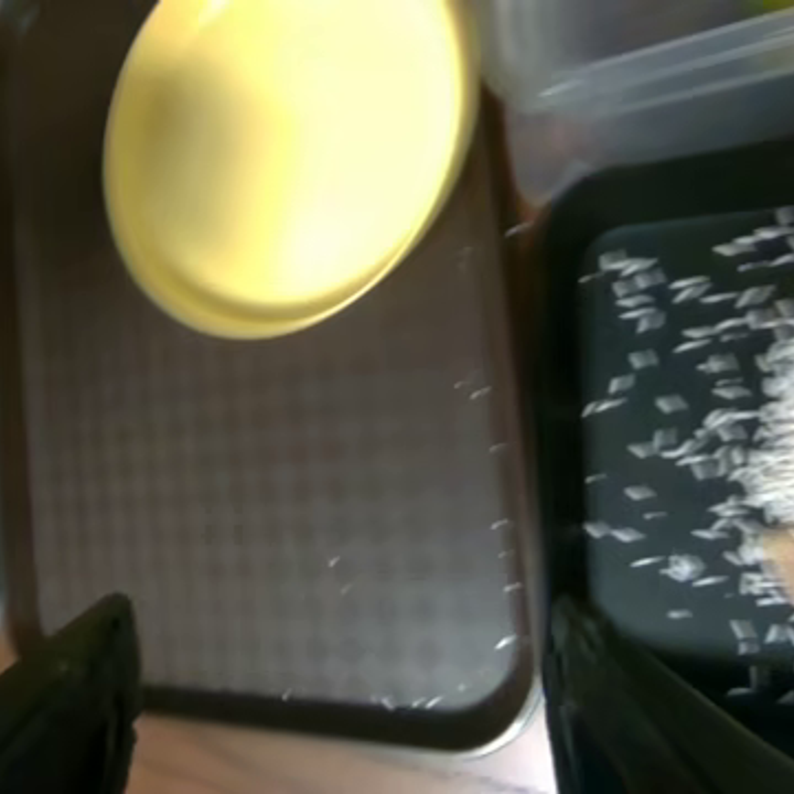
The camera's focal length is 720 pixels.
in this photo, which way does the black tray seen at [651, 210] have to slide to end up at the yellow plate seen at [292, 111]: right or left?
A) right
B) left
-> B
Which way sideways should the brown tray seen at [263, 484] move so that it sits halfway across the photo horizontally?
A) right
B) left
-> A
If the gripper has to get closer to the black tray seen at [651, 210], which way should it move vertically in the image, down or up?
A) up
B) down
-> A
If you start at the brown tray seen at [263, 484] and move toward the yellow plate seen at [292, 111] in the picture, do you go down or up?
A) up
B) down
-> A
